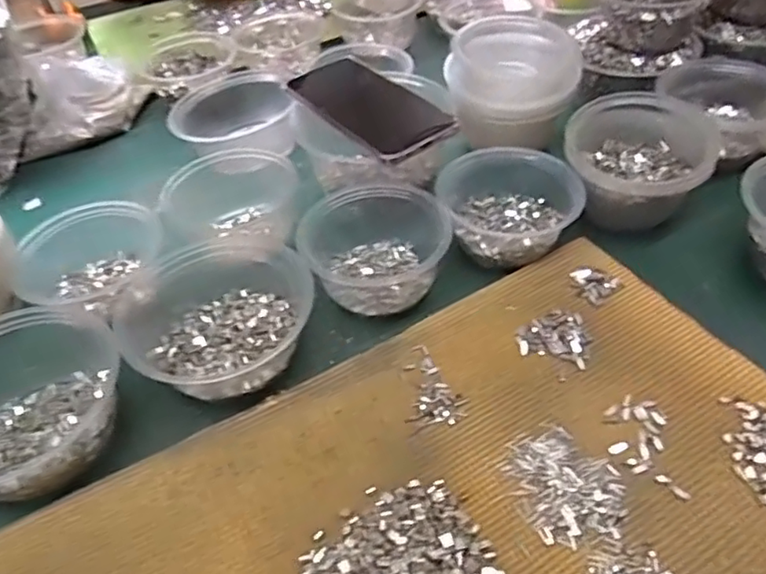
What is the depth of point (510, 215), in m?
0.481
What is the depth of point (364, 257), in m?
0.450
